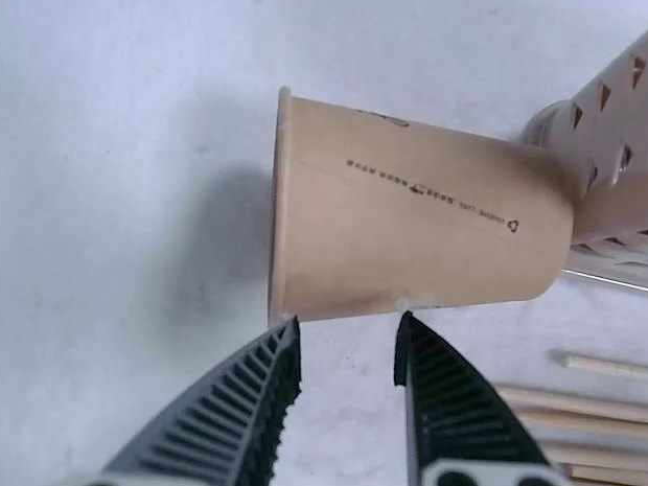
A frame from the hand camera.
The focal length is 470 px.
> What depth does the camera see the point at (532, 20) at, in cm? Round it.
approximately 19 centimetres
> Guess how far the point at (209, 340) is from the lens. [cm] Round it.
approximately 17 centimetres
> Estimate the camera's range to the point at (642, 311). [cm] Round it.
approximately 18 centimetres
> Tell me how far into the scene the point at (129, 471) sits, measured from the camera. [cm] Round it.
approximately 8 centimetres
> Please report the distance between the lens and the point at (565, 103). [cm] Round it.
approximately 18 centimetres
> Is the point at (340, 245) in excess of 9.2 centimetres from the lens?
yep
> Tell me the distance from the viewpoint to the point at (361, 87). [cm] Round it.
approximately 18 centimetres
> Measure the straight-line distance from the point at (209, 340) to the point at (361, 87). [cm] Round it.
approximately 11 centimetres
